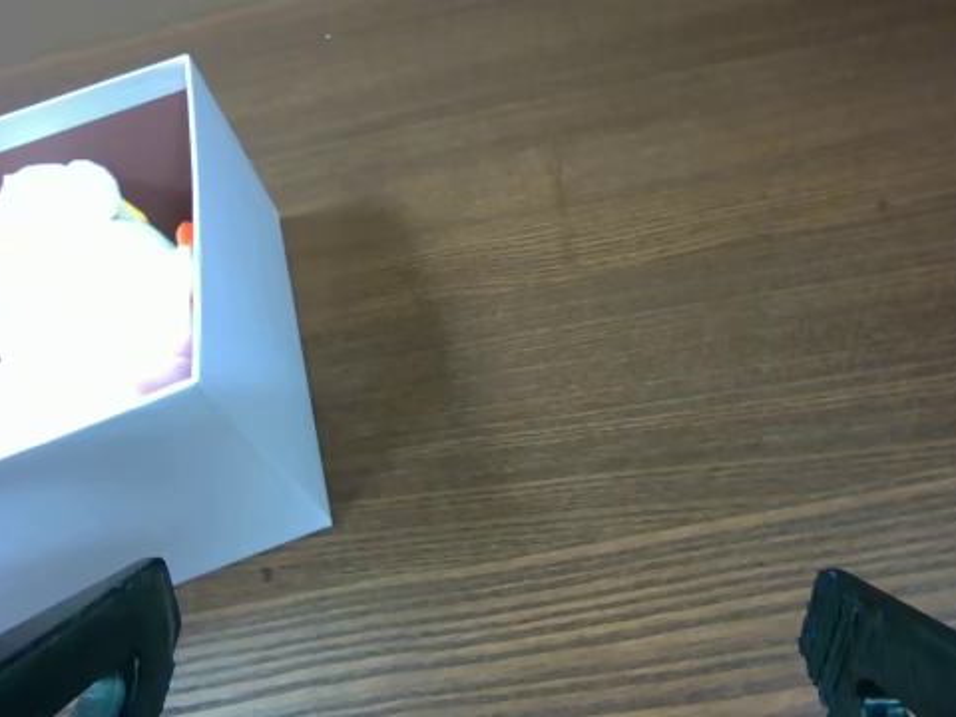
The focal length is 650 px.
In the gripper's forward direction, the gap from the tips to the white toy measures 5.5 inches.
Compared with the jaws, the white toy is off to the left.
